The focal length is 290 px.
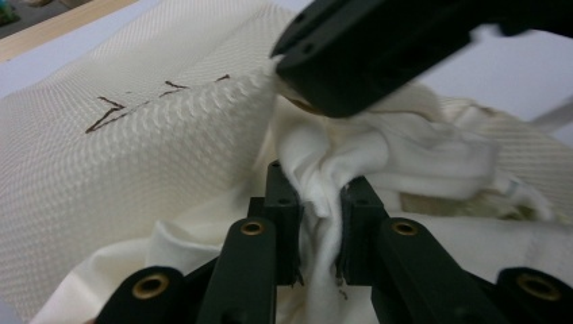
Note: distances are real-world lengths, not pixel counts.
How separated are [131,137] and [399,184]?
0.086 meters

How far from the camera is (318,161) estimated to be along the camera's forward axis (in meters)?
0.087

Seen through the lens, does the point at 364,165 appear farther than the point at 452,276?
Yes

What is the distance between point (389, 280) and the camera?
0.200ft

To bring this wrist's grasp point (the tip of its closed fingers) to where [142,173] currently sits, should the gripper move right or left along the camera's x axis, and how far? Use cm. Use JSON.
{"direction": "left", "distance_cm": 5.4}

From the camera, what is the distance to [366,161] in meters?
0.090

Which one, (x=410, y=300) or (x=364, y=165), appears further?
(x=364, y=165)

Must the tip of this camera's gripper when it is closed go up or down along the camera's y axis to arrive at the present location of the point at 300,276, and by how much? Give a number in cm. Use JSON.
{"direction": "down", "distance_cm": 2.3}

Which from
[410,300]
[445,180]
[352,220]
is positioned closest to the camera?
[410,300]

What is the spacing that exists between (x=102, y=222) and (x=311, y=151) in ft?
0.241

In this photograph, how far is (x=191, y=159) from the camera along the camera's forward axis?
0.088 meters

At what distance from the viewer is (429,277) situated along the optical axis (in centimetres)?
5.2

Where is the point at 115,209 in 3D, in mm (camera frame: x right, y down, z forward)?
(-56, 16, 95)

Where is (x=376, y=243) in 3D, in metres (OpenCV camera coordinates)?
(0.020, 0.018, 0.066)

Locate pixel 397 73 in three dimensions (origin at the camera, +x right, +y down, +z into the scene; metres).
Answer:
(0.027, -0.021, 0.071)

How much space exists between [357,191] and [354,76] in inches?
1.18

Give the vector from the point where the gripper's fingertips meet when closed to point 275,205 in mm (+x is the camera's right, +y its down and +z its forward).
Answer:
(-12, 3, -40)

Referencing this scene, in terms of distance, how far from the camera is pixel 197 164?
8.9 cm

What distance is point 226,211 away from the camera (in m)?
0.098

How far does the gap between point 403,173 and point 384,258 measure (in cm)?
4.6

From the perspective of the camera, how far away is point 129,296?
0.053 meters

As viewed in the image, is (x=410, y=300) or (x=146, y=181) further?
(x=146, y=181)

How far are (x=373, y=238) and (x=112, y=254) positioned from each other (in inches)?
3.28

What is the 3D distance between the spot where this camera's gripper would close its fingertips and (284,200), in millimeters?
39

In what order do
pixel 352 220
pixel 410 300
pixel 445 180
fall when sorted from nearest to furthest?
pixel 410 300, pixel 352 220, pixel 445 180

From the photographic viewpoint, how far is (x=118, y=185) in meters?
0.091
